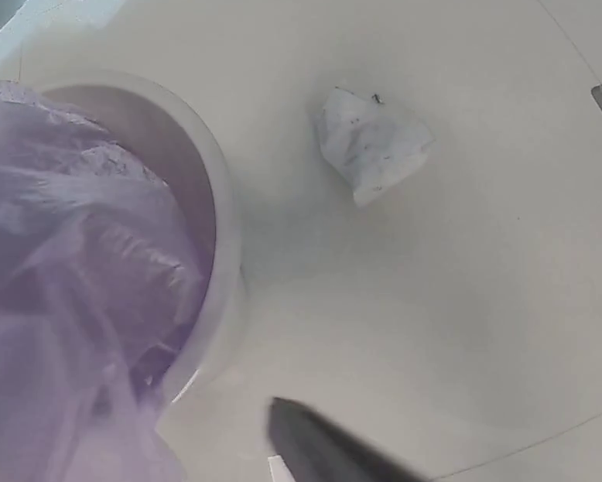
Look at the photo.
Estimate depth: the point at (x=229, y=29). Reply in plain English. It's about 52.0 centimeters away.
I wonder if the point at (x=312, y=288) is further away from the camera than the point at (x=432, y=29). no
Which one is deeper in the image, the point at (x=244, y=172) or the point at (x=364, y=427)? Reply in plain English. Farther: the point at (x=244, y=172)
Say the depth of the point at (x=336, y=235). Reply in plain English. Maybe 42.9 centimeters.
